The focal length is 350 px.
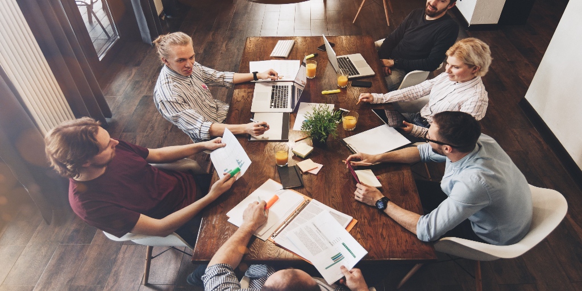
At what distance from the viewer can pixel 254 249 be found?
62.9 inches

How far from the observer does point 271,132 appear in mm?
2182

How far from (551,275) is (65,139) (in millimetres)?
2978

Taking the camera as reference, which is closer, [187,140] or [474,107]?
[474,107]

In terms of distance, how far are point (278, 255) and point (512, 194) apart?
1.13 meters

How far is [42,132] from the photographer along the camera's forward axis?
267cm

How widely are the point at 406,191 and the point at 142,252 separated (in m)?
1.86

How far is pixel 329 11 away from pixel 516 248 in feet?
15.4

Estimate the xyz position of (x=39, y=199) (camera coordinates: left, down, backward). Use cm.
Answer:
(189, 40, -262)

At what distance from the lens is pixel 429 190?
7.45 ft

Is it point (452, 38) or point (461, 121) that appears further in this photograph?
point (452, 38)

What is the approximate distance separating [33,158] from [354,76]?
7.96 ft

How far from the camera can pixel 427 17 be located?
2963 millimetres

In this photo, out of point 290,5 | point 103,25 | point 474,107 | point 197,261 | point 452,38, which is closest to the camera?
point 197,261

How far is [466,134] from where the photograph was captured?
5.37ft

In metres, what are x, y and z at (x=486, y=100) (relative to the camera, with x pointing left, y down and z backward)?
(-1.25, -0.28, -2.22)

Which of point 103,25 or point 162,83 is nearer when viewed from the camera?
point 162,83

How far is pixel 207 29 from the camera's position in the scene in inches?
204

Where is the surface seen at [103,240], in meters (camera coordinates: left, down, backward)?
(1.37, 0.70, -2.55)

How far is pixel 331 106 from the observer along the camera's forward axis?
7.78 feet

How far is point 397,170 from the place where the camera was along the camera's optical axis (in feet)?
6.42

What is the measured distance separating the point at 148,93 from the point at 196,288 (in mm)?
2500

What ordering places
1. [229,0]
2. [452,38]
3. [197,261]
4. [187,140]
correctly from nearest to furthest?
[229,0], [197,261], [452,38], [187,140]
